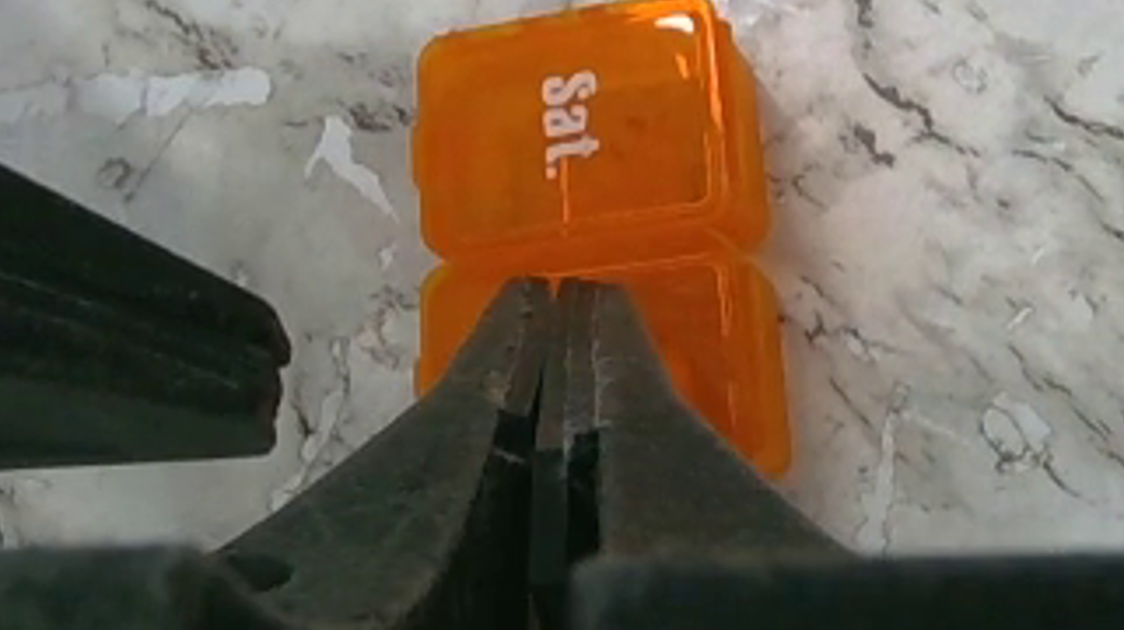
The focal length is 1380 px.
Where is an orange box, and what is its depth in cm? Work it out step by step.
Pixel: (590, 138)
Opposite edges: (416, 158), (753, 115)
Size in the image = √((753 − 416)² + (158 − 115)²) = 340 px
True size ≈ 4.1 cm
Distance = focal length × true size / size in the image = 1380 × 4.1 / 340 = 16.6 cm
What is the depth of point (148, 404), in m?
0.119
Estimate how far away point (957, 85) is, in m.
0.170
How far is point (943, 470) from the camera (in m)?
0.159
